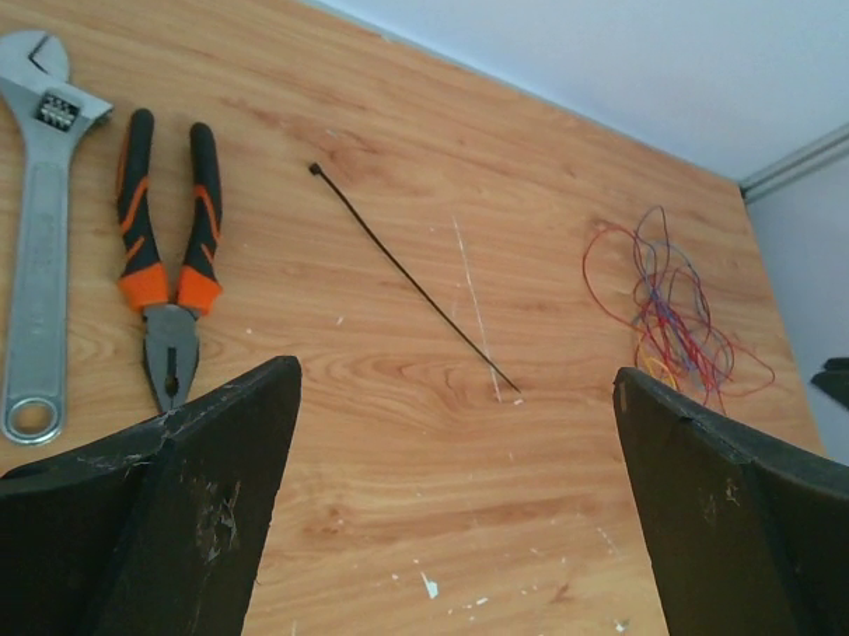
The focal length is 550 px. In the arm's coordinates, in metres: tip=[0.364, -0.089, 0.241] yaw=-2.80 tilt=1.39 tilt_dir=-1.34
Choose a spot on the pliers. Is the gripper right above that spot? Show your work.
Pliers: pixel (170, 342)
Going straight down, the gripper lands at: (256, 484)
Gap right in the picture ≈ -0.067 m
Gap up in the picture ≈ 0.068 m
Picture right, in the arm's axes = (cos(yaw), sin(yaw)) = (cos(-2.80), sin(-2.80)) = (-0.942, -0.335)
Picture up, in the arm's axes = (-sin(yaw), cos(yaw)) = (0.335, -0.942)
Move = gap right · picture right + gap up · picture up = -0.067 · (-0.942, -0.335) + 0.068 · (0.335, -0.942) = (0.086, -0.042) m
New position = tip + move = (0.364, -0.089) + (0.086, -0.042) = (0.450, -0.131) m
Distance to move = √(0.086² + (-0.042)²) = 0.096 m
Lined up (within 0.02 m)? 0.096 ≥ 0.02, so no
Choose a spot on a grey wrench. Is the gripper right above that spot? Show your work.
Grey wrench: pixel (53, 111)
Going straight down, the gripper lands at: (256, 484)
Gap right in the picture ≈ -0.163 m
Gap up in the picture ≈ 0.192 m
Picture right, in the arm's axes = (cos(yaw), sin(yaw)) = (cos(-2.80), sin(-2.80)) = (-0.942, -0.335)
Picture up, in the arm's axes = (-sin(yaw), cos(yaw)) = (0.335, -0.942)
Move = gap right · picture right + gap up · picture up = -0.163 · (-0.942, -0.335) + 0.192 · (0.335, -0.942) = (0.218, -0.126) m
New position = tip + move = (0.364, -0.089) + (0.218, -0.126) = (0.582, -0.215) m
Distance to move = √(0.218² + (-0.126)²) = 0.252 m
Lined up (within 0.02 m)? 0.252 ≥ 0.02, so no
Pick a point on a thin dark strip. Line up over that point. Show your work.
Thin dark strip: pixel (315, 170)
Going straight down, the gripper lands at: (256, 484)
Gap right in the picture ≈ -0.003 m
Gap up in the picture ≈ 0.233 m
Picture right, in the arm's axes = (cos(yaw), sin(yaw)) = (cos(-2.80), sin(-2.80)) = (-0.942, -0.335)
Picture up, in the arm's axes = (-sin(yaw), cos(yaw)) = (0.335, -0.942)
Move = gap right · picture right + gap up · picture up = -0.003 · (-0.942, -0.335) + 0.233 · (0.335, -0.942) = (0.081, -0.218) m
New position = tip + move = (0.364, -0.089) + (0.081, -0.218) = (0.445, -0.307) m
Distance to move = √(0.081² + (-0.218)²) = 0.233 m
Lined up to begin with (within 0.02 m)? 0.233 ≥ 0.02, so no
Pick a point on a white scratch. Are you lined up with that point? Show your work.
White scratch: pixel (453, 215)
Going straight down, the gripper lands at: (256, 484)
Gap right in the picture ≈ 0.124 m
Gap up in the picture ≈ 0.248 m
Picture right, in the arm's axes = (cos(yaw), sin(yaw)) = (cos(-2.80), sin(-2.80)) = (-0.942, -0.335)
Picture up, in the arm's axes = (-sin(yaw), cos(yaw)) = (0.335, -0.942)
Move = gap right · picture right + gap up · picture up = 0.124 · (-0.942, -0.335) + 0.248 · (0.335, -0.942) = (-0.034, -0.275) m
New position = tip + move = (0.364, -0.089) + (-0.034, -0.275) = (0.330, -0.364) m
Distance to move = √((-0.034)² + (-0.275)²) = 0.277 m
Lined up (within 0.02 m)? 0.277 ≥ 0.02, so no
